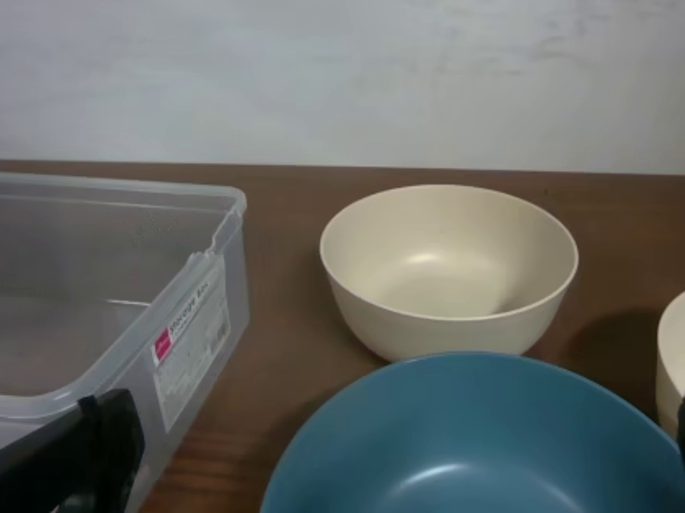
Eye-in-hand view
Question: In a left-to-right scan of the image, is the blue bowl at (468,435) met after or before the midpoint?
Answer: After

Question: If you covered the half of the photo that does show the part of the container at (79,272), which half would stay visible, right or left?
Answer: Right

